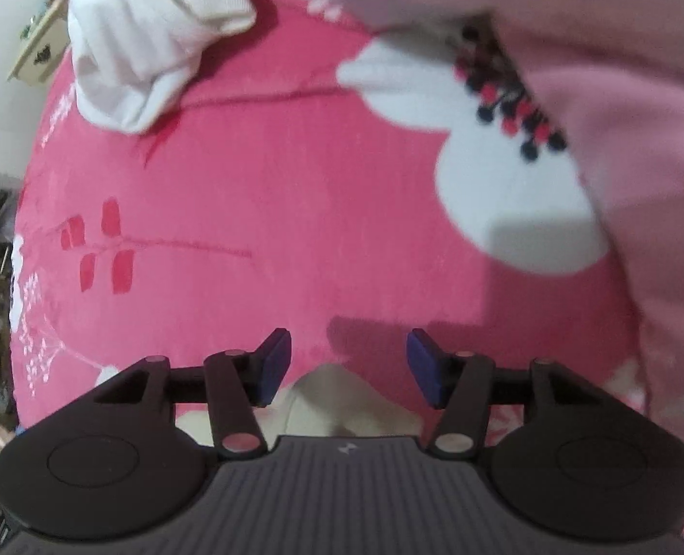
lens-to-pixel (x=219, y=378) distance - 8.2 cm
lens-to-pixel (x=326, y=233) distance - 21.1 cm
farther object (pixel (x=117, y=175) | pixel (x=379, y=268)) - pixel (x=117, y=175)
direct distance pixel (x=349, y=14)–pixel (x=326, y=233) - 15.0 cm
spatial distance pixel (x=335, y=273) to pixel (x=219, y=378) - 13.1 cm
